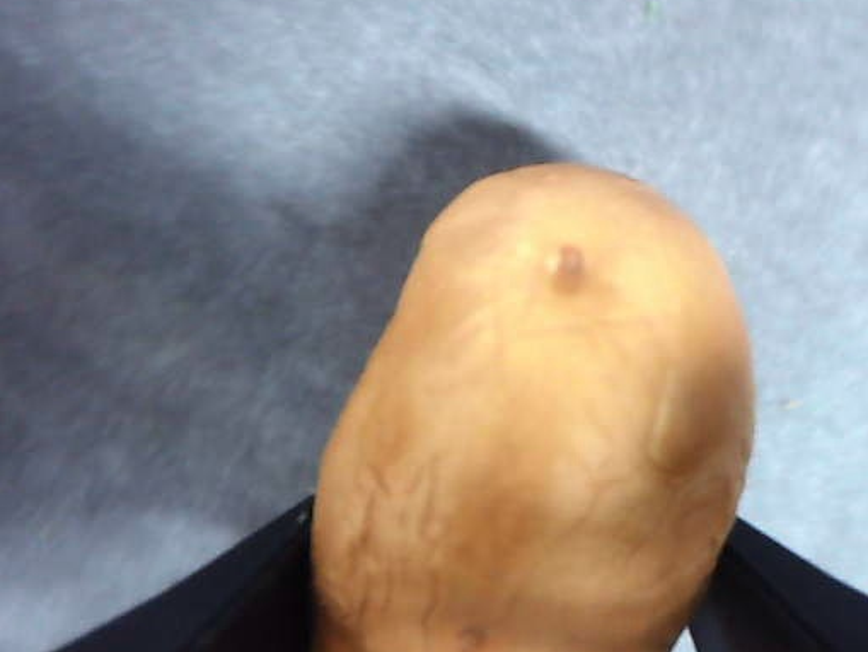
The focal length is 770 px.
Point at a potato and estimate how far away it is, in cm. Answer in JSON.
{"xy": [531, 459], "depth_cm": 8.4}
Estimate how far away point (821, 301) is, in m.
0.158
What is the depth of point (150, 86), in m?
0.137
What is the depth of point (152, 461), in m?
0.148
